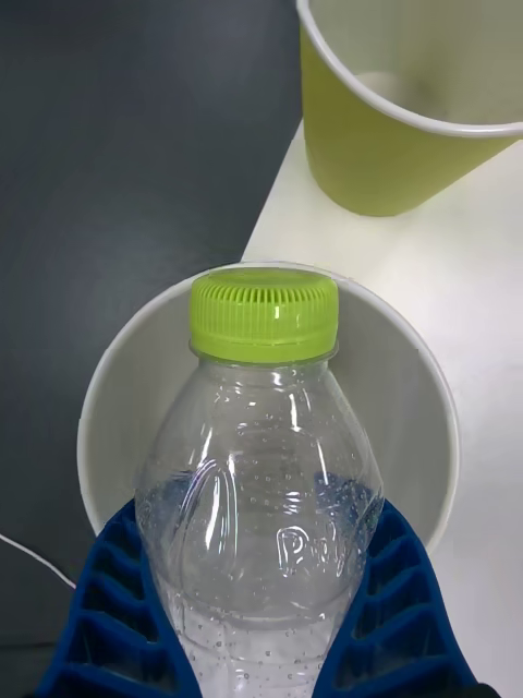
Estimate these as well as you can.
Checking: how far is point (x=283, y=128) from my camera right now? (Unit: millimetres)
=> It's roughly 463 millimetres from the lens.
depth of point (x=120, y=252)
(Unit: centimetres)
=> 47.9 centimetres or so.
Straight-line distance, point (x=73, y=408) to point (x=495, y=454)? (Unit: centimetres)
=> I'd say 46.3 centimetres.
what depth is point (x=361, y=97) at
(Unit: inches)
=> 8.9 inches from the camera.
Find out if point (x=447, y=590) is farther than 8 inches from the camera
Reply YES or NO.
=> YES.
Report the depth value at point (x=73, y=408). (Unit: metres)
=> About 0.481 metres.
